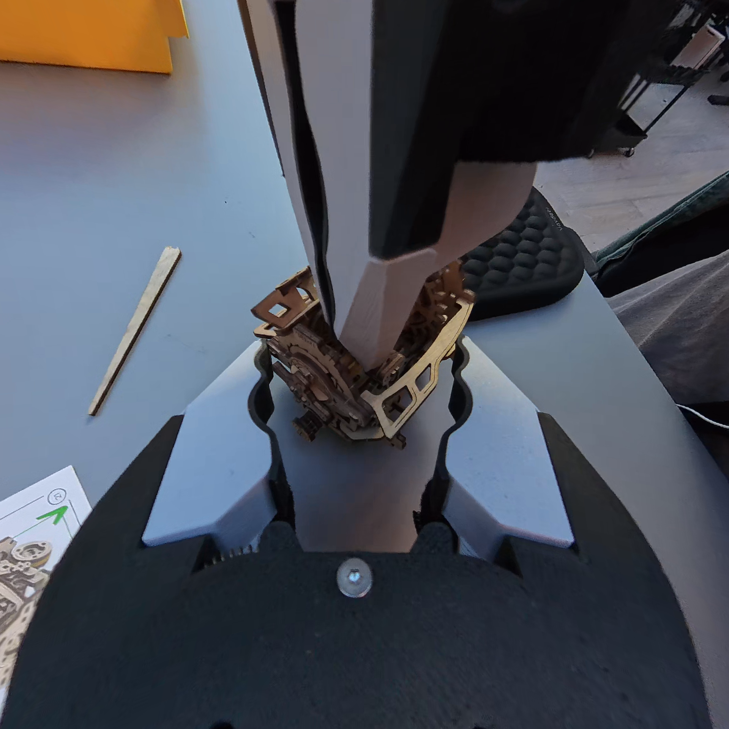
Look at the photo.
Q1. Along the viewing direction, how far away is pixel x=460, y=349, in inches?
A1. 4.7 in

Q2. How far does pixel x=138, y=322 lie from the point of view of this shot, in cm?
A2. 16.5 cm

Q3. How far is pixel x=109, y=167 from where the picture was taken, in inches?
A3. 8.0 in

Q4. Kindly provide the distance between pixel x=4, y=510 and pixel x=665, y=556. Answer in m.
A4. 0.329 m

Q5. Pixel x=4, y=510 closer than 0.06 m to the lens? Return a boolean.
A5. false

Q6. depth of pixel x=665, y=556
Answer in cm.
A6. 17.6 cm

